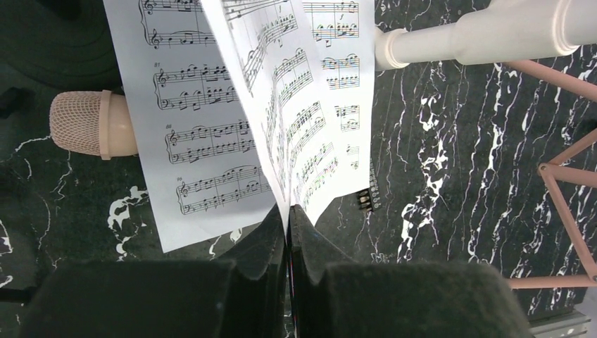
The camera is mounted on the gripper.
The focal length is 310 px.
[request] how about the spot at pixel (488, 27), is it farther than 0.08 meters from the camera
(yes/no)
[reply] Yes
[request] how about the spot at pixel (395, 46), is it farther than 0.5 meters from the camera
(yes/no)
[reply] No
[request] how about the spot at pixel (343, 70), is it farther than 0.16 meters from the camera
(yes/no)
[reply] Yes
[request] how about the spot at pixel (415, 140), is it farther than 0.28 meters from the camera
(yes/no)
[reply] Yes
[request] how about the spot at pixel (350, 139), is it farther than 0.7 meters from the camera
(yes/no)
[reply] No
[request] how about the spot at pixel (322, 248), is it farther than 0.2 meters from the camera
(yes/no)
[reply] No
